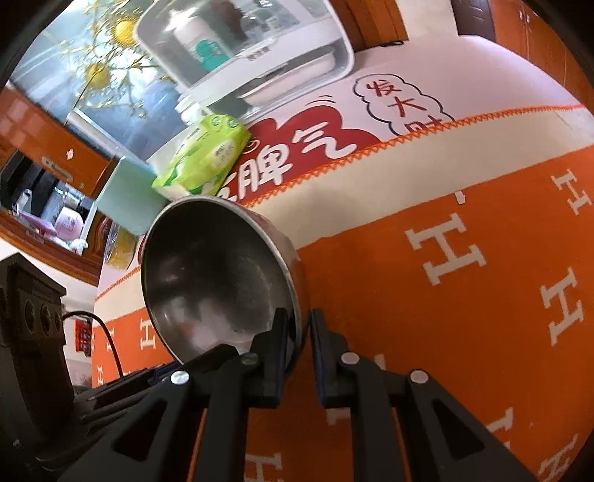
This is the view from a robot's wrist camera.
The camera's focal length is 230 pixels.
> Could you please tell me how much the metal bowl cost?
I'm afraid I can't tell the bowl's price from a photo.
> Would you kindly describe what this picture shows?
A black gripper is at a shiny metal bowl over a table with an orange and cream cloth patterned with white H shapes, with a green packet and a clear-fronted container behind it.
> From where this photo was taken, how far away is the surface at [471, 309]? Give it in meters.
approximately 0.112 m
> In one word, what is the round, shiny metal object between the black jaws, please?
Bowl
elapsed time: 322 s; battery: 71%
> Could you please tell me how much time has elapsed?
322 seconds
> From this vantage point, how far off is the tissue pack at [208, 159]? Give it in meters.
approximately 0.246 m
